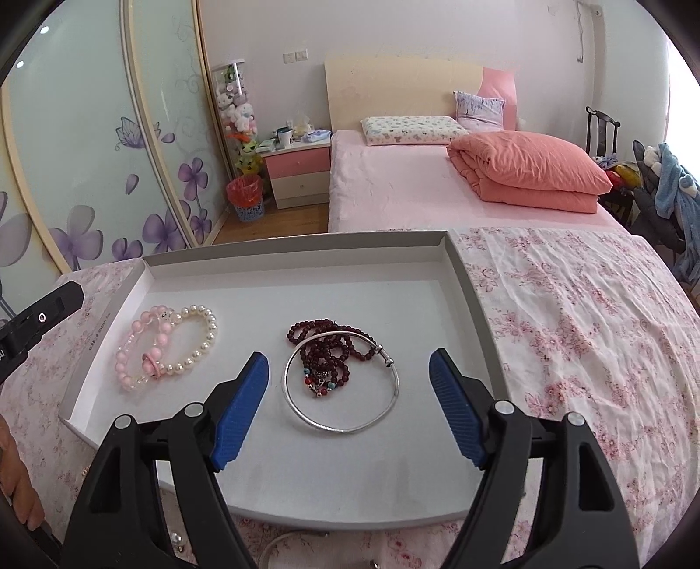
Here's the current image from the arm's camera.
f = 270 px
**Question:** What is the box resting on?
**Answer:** It is resting on a white cloth with a pink floral pattern.

**Question:** camera distance: the gray tray at pixel 306,252 less than the dark red beads at pixel 326,350? Reply YES or NO.
**Answer:** NO.

**Question:** Less than 0.47 metres between the lens and point 161,169? Reply YES or NO.
**Answer:** NO.

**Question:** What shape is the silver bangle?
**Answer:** A round, thin hoop

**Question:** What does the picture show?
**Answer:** A robot or hand-held gripper is over a shallow box holding bracelets and beads, with a pink bed and other bedroom furniture behind it.

**Question:** Estimate how far from the lens point 332,173 is. Use a full sentence.
**Answer:** Along the camera's viewing axis, point 332,173 is 1.26 metres out.

